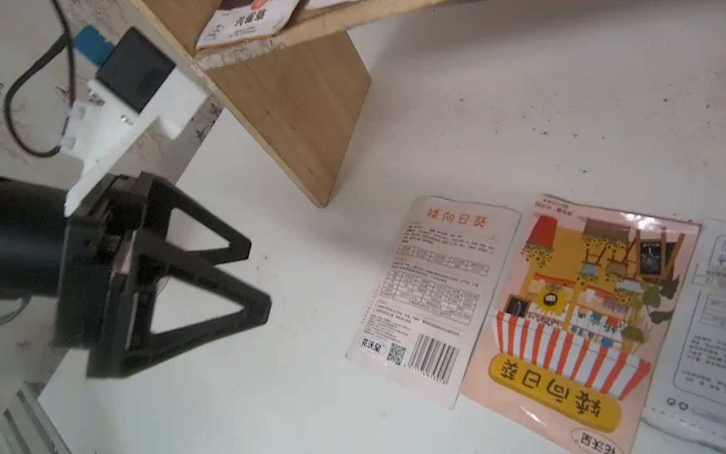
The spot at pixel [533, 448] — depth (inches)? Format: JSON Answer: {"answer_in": 11.6}
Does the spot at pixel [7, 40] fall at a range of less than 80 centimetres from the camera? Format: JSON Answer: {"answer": true}
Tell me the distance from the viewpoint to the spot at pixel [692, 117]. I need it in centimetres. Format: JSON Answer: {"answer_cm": 36.5}
